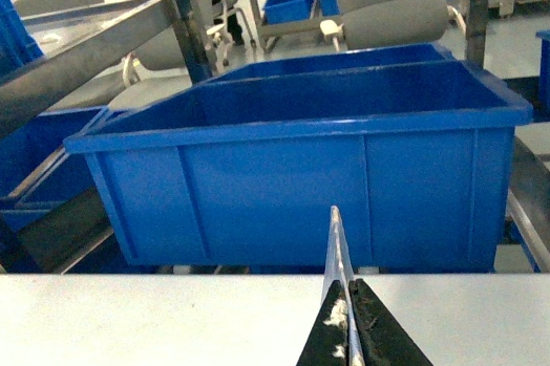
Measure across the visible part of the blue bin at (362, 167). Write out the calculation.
Actual size ≈ 43.5 cm
Edge pixels: (92, 172), (509, 165)
Apparent size = sqrt((509 - 92)^2 + (172 - 165)^2) = 417 px
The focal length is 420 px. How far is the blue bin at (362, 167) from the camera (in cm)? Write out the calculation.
Depth = focal length * actual size / apparent size = 420 * 43.5 / 417 = 43.8 cm
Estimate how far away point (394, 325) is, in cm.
8.1
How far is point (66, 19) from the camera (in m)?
1.052
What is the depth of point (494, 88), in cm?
43.1
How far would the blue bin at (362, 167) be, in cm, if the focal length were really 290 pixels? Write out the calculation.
Depth = focal length * actual size / apparent size = 290 * 43.5 / 417 = 30.3 cm
